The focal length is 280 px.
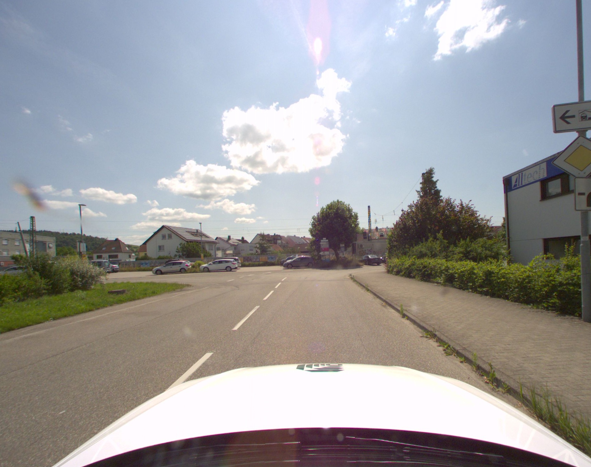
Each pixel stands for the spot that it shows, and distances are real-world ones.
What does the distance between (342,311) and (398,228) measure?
13.7 meters

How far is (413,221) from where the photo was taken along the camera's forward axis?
18706 mm

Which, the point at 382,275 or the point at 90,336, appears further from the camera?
the point at 382,275

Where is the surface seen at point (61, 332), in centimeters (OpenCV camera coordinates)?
(-591, 250, 744)

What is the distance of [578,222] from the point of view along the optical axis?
449 inches

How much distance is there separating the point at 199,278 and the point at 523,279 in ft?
85.7

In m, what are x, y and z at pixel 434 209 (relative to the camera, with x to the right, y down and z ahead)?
(10.67, -1.77, 20.94)

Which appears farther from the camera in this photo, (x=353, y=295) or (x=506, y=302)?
(x=353, y=295)

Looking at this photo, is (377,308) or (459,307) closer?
(459,307)

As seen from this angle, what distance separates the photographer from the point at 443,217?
17.7 meters

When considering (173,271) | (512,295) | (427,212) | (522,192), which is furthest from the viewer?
(173,271)

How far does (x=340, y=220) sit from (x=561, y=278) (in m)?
31.4

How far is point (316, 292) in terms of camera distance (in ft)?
39.0

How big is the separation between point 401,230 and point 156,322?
16.6 metres

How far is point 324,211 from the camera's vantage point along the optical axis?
3833cm

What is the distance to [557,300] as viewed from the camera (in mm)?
5406

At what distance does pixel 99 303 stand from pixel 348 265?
29.3m

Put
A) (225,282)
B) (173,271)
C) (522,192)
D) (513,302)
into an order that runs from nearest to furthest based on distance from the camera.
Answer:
(513,302) → (522,192) → (225,282) → (173,271)

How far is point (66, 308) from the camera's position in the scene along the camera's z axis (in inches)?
419

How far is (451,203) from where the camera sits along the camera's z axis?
17.8 m

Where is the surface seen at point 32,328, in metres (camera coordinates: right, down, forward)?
(-7.48, 2.71, 8.46)

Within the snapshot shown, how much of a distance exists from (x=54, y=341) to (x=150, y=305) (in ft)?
16.0

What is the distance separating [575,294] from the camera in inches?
194
